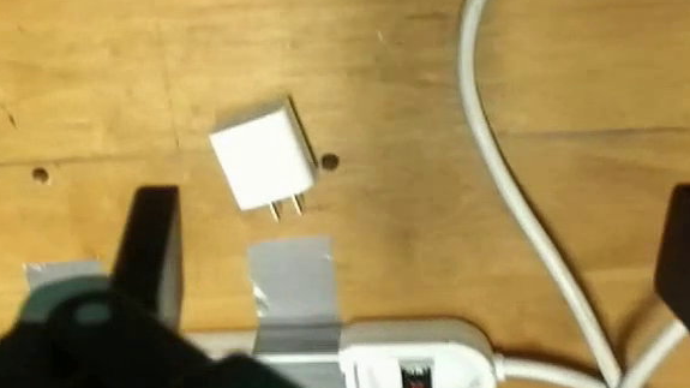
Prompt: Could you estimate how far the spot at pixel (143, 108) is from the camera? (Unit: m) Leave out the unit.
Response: 0.459

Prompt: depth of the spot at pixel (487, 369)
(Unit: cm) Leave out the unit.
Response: 47.5

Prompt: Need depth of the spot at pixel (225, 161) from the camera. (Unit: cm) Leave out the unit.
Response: 44.5

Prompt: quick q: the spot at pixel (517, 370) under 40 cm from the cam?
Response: No

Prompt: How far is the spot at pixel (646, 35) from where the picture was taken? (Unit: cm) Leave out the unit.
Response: 41.8

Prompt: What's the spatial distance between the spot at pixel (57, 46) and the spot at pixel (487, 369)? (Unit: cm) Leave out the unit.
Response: 28.4

